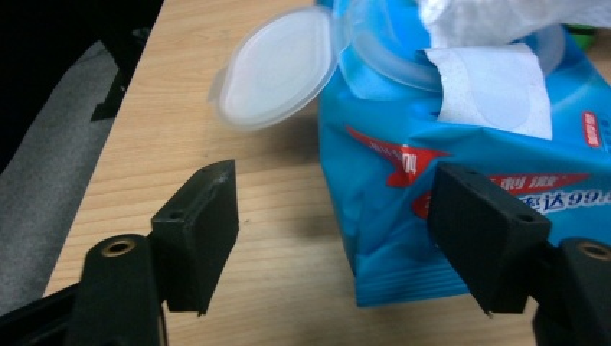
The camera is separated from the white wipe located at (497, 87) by 12.2 centimetres.
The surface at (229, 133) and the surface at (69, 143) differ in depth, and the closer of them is the surface at (229, 133).
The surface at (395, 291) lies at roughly 10.8 centimetres from the camera.
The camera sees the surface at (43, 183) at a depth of 103.0 centimetres.
